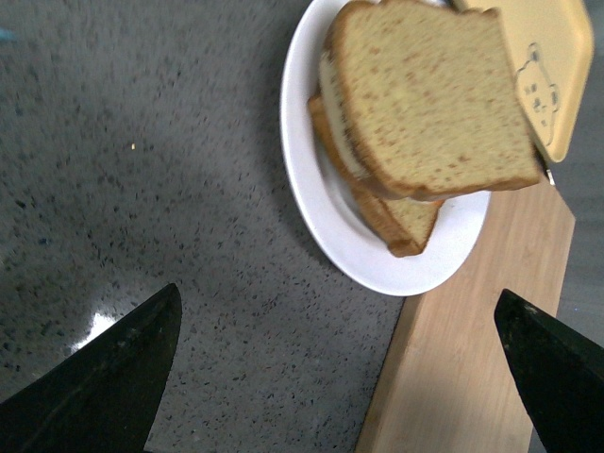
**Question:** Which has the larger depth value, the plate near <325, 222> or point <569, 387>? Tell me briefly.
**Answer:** Looks like the plate near <325, 222>.

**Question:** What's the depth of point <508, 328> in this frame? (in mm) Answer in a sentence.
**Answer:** Its depth is about 96 millimetres.

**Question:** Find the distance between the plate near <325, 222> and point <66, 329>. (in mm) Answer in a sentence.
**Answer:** My estimate is 125 millimetres.

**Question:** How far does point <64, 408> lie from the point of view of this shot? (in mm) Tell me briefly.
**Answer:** Approximately 60 millimetres.

